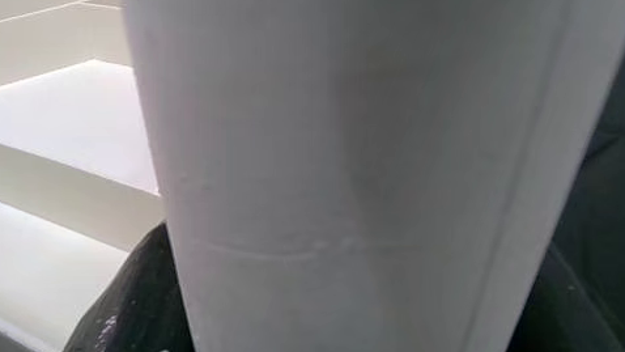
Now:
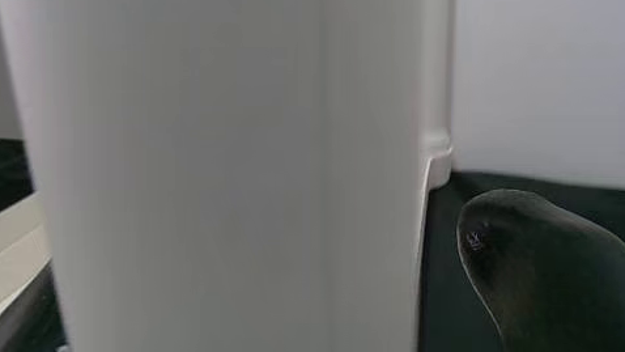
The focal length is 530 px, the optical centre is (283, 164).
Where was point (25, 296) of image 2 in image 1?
on the gripper
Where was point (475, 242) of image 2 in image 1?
on the gripper
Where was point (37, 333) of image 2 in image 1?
on the gripper
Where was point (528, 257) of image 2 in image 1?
out of view
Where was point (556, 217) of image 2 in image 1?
out of view
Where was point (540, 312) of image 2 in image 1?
on the gripper
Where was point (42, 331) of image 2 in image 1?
on the gripper
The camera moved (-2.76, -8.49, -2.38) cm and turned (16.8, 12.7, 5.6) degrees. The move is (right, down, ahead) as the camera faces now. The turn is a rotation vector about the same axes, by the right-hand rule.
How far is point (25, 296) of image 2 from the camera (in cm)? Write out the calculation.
In image 1: it moves with the camera, so can't triangulate
Depth ≈ 7.1 cm
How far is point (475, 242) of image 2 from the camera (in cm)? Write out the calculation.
In image 1: it moves with the camera, so can't triangulate
Depth ≈ 9.3 cm
